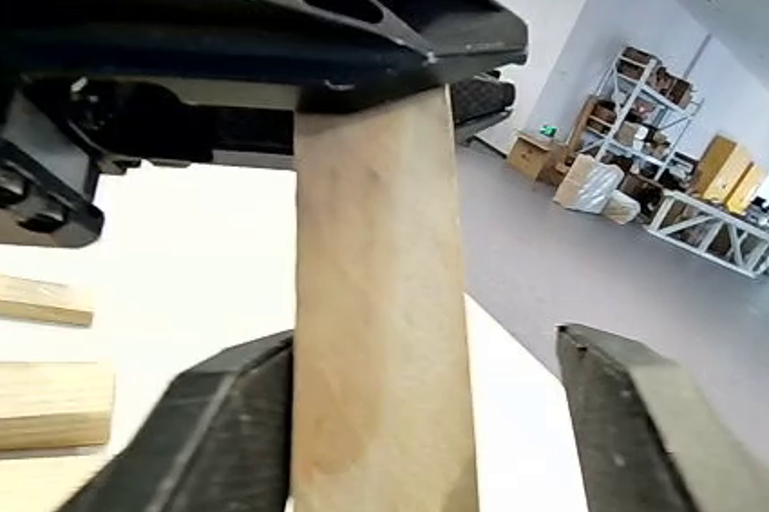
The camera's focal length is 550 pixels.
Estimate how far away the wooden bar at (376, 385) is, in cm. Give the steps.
Actual size ≈ 2.7 cm
Endpoints: (296, 390), (469, 381)
Apparent size = √((469 - 296)² + (390 - 381)²) = 173 px
Distance from the camera = focal length · actual size / apparent size = 550 · 2.7 / 173 = 8.6 cm
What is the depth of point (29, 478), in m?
0.210
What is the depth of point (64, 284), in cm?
32.7
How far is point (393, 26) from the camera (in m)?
0.087
